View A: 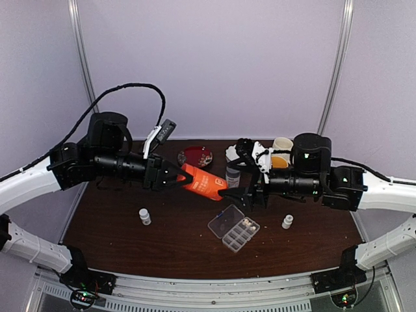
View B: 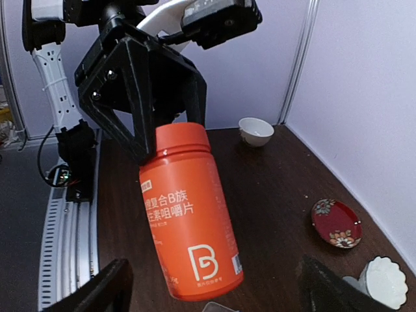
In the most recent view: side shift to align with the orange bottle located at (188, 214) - Left: 1.4 centimeters.
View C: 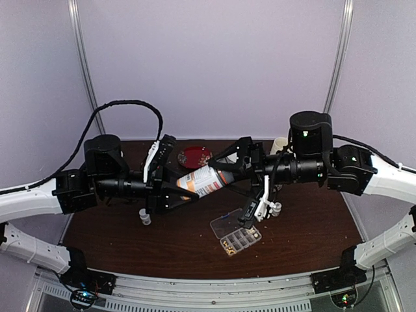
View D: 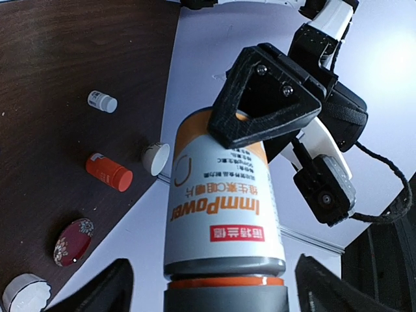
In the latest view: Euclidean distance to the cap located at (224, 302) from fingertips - 3.2 centimeters.
